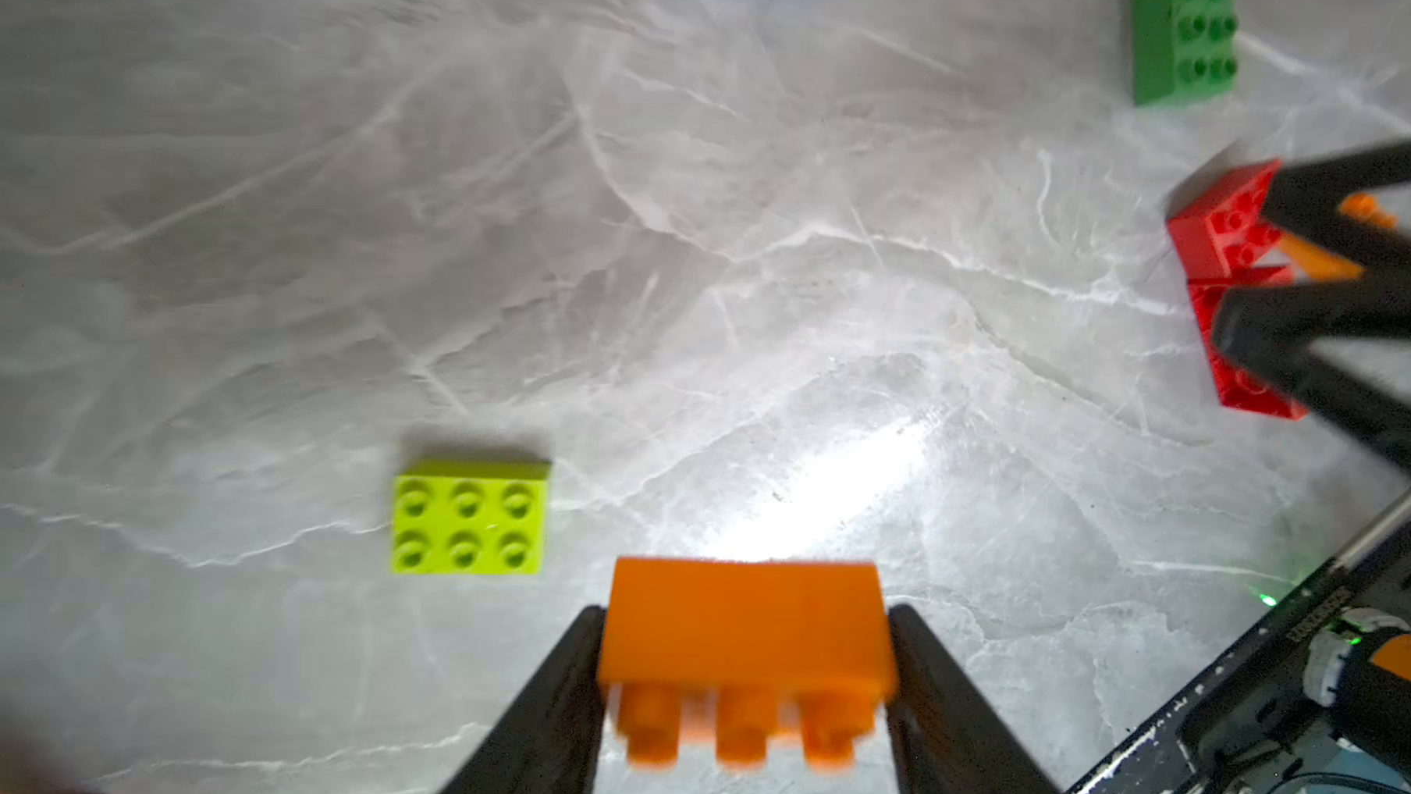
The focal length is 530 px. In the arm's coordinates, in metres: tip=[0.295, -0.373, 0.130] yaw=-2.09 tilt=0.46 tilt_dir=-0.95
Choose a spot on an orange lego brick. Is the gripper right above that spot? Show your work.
Orange lego brick: at (746, 653)
Spot straight below the gripper: (746, 638)
Gap right in the image ~ -0.003 m
Gap up in the image ~ 0.007 m, ignoring height (the point only appears below the landing spot because of the viewpoint)
Image right, in the arm's axes = (cos(yaw), sin(yaw)) = (cos(-2.09), sin(-2.09)) = (-0.496, -0.868)
Image up, in the arm's axes = (-sin(yaw), cos(yaw)) = (0.868, -0.496)
Move = gap right * image right + gap up * image up = -0.003 * (-0.496, -0.868) + 0.007 * (0.868, -0.496) = (0.008, -0.001) m
New position = tip + move = (0.295, -0.373) + (0.008, -0.001) = (0.303, -0.374) m
Distance to move = sqrt(0.008**2 + (-0.001)**2) = 0.008 m
Lined up (within 0.02 m)? 0.008 < 0.02, so yes
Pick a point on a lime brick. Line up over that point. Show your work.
Lime brick: at (470, 510)
Spot straight below the gripper: (746, 638)
Gap right in the image ~ -0.075 m
Gap up in the image ~ -0.007 m, ignoring height (the point only appears above the landing spot because of the viewpoint)
Image right, in the arm's axes = (cos(yaw), sin(yaw)) = (cos(-2.09), sin(-2.09)) = (-0.496, -0.868)
Image up, in the arm's axes = (-sin(yaw), cos(yaw)) = (0.868, -0.496)
Move = gap right * image right + gap up * image up = -0.075 * (-0.496, -0.868) + (-0.007) * (0.868, -0.496) = (0.031, 0.069) m
New position = tip + move = (0.295, -0.373) + (0.031, 0.069) = (0.326, -0.304) m
Distance to move = sqrt(0.031**2 + 0.069**2) = 0.076 m
Lined up before moving (within 0.02 m)? 0.076 >= 0.02, so no
